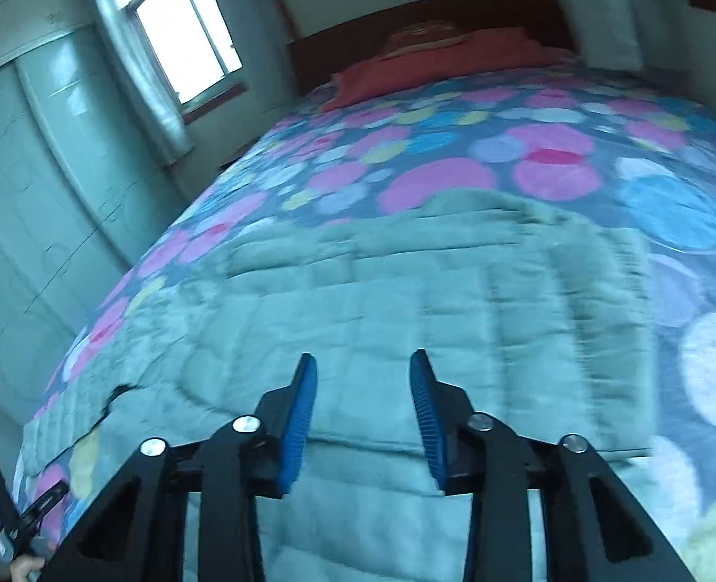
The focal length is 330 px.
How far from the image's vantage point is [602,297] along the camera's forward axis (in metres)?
0.180

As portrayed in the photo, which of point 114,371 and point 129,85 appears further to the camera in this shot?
point 129,85

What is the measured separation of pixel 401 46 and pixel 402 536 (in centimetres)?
139.5

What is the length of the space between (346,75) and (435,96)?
729 mm

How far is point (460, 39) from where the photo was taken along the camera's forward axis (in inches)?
35.77

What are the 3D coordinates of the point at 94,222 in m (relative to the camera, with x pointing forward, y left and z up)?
(1.520, 1.676, 0.417)

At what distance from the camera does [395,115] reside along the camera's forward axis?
2.426ft

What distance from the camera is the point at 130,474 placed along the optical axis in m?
0.052

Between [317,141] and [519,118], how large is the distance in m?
0.506

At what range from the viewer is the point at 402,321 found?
9.51 inches

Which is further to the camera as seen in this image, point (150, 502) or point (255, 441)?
point (255, 441)

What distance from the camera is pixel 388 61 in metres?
1.043

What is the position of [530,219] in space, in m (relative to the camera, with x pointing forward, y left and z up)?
(0.263, -0.158, 0.065)

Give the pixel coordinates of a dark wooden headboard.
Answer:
(500, 9)

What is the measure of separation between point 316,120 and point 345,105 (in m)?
0.142

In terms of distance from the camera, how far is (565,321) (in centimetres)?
18.8

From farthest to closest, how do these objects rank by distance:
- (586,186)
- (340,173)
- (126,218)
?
(126,218)
(340,173)
(586,186)

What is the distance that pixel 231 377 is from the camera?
0.257 m
